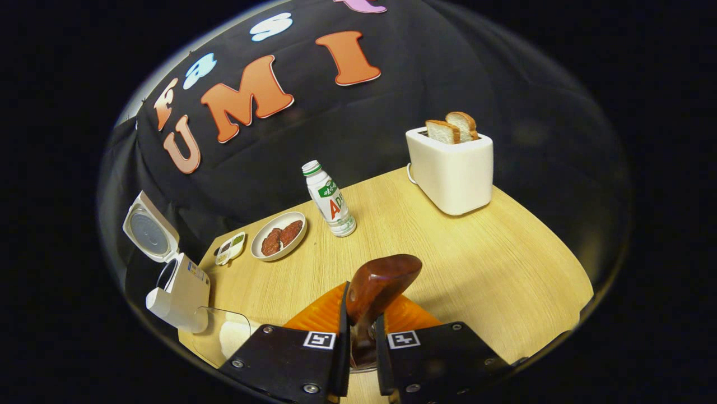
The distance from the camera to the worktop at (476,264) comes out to 0.23 m.
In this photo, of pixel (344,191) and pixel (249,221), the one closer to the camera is pixel (344,191).
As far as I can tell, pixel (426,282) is 0.24 m from the camera.
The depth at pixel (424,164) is 0.34 m.
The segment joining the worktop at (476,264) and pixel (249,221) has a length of 0.92 m.
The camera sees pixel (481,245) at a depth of 0.25 m.
